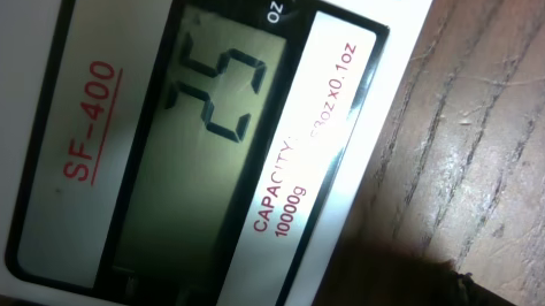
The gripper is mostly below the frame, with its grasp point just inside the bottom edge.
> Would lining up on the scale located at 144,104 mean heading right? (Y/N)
N
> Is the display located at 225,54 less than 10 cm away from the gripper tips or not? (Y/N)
Y
